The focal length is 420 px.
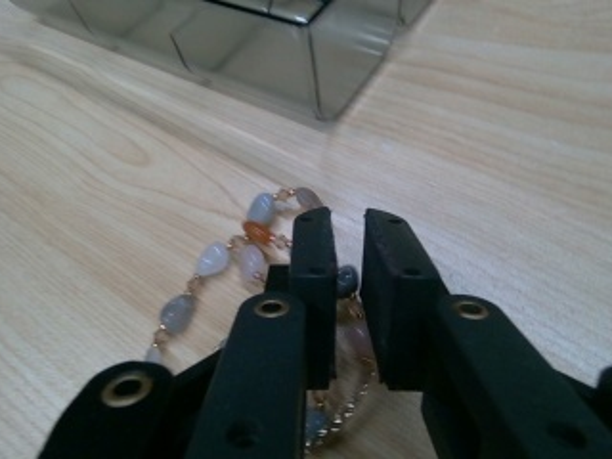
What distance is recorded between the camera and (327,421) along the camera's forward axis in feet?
0.32

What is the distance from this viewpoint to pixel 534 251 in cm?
11.6

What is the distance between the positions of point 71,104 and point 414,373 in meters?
0.18

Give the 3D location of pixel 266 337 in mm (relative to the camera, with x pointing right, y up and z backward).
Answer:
(-6, -17, -64)

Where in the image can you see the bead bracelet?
(215, 259)

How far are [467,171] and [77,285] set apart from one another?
0.424 ft

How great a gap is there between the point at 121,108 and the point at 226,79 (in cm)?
5.1

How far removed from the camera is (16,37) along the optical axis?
0.21m

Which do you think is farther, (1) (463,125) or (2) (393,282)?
(1) (463,125)

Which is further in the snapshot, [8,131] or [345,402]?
[8,131]

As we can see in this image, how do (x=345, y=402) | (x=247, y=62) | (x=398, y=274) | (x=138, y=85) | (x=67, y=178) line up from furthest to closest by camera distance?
(x=138, y=85)
(x=67, y=178)
(x=247, y=62)
(x=345, y=402)
(x=398, y=274)

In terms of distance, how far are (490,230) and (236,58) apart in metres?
0.10

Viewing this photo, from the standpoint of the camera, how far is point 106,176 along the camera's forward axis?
0.15 metres

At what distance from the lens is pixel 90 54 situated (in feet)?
0.64

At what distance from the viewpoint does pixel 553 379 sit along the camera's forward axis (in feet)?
0.18

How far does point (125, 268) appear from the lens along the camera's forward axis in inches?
5.17

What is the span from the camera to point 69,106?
177mm

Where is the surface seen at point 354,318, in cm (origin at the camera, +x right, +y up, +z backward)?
(1.2, -2.1, -9.8)
